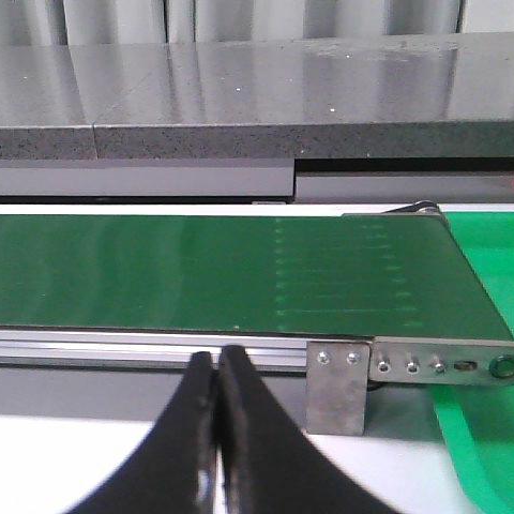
<question>Holding the gripper still, which way must the green conveyor belt at (362, 275) be shifted, right or left as the camera sees it, to end up at the gripper?</question>
<answer>left</answer>
<question>If you stood in front of the camera, facing it, which way, right or left, would you turn your head to look straight at the green conveyor belt at (362, 275)?</question>
<answer>left</answer>
<question>If this photo were rotated 360 degrees, which side would the green tray at (500, 431) be on, left or right?</question>
<answer>right</answer>
